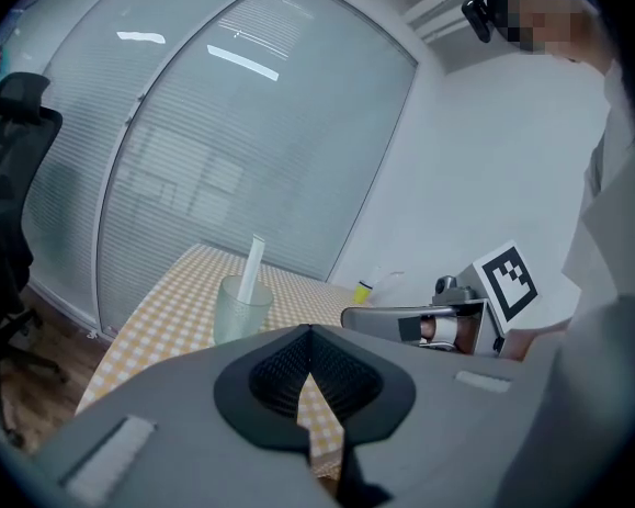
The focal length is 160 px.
I'd like to know which is nearer the camera: the spot at 252,266 or the spot at 241,312. spot at 241,312
distance from point 377,115 to point 280,146 (inches)? 21.7
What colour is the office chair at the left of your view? Black.
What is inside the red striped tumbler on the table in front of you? The tumbler isn't red striped; it's clear and greenish, with a white strip-like item in it.
What's the depth of point 332,124 in this frame (inches)? 24.1
Can you measure the spot at 241,312 to the spot at 252,266 (inches)? 3.1
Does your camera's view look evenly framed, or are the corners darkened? The corners of the image are darkened, as with a wide-angle lens.
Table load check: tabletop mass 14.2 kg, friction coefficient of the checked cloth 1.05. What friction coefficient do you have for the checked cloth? 1.05
